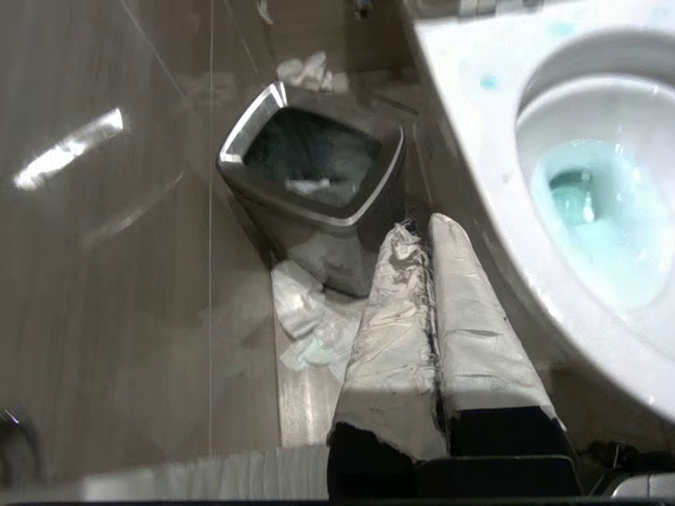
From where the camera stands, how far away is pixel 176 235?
51.7 centimetres

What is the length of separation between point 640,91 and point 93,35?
0.586 metres

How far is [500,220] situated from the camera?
360mm

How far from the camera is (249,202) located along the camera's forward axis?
60.3 cm

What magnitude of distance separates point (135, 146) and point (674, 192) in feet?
1.948

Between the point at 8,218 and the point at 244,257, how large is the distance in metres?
0.392

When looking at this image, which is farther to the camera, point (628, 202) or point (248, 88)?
point (248, 88)

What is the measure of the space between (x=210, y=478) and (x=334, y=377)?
51.1 centimetres

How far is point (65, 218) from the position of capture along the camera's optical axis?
363 mm

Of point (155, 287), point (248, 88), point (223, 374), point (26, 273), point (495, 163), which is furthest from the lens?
point (248, 88)

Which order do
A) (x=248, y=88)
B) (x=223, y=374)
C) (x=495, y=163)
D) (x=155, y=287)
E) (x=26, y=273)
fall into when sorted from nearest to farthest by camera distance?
1. (x=26, y=273)
2. (x=495, y=163)
3. (x=155, y=287)
4. (x=223, y=374)
5. (x=248, y=88)

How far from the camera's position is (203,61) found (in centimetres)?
64.8

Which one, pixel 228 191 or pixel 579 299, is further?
pixel 228 191

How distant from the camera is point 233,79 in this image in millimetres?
741

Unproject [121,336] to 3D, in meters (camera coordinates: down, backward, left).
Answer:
(0.070, -0.403, 0.179)

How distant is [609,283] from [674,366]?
0.605ft

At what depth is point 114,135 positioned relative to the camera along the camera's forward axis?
1.439ft

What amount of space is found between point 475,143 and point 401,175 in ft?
0.668

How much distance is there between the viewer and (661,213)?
50.6 centimetres

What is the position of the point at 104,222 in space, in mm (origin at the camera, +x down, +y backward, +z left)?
(-26, -405, 193)

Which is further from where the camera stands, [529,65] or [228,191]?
[228,191]

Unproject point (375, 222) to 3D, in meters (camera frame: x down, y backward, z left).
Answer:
(-0.039, -0.582, -0.050)

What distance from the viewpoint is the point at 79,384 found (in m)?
0.346
